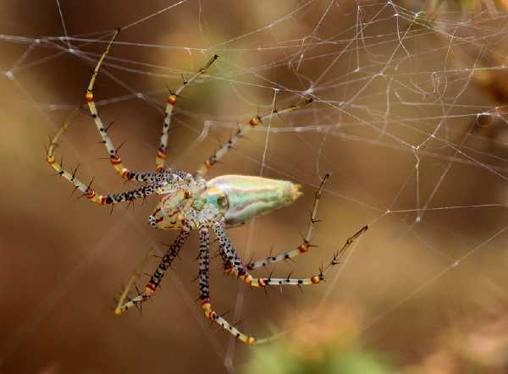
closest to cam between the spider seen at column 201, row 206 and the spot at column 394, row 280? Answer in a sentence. Looking at the spider seen at column 201, row 206 and the spot at column 394, row 280, what sits nearer the lens is the spider seen at column 201, row 206.
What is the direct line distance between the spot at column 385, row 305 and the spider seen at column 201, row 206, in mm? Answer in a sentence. Measured point to point, the spot at column 385, row 305 and the spider seen at column 201, row 206 are 50 millimetres apart.
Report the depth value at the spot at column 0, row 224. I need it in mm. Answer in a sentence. The distance from the camera to the spot at column 0, row 224 is 152 millimetres.
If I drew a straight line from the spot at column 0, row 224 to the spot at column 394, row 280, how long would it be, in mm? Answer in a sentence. Between the spot at column 0, row 224 and the spot at column 394, row 280, the distance is 74 millimetres.
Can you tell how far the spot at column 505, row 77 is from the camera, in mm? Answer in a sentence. From the lens, the spot at column 505, row 77 is about 102 millimetres away.
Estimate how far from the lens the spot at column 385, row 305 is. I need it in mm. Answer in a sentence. The camera depth at the spot at column 385, row 305 is 146 millimetres.
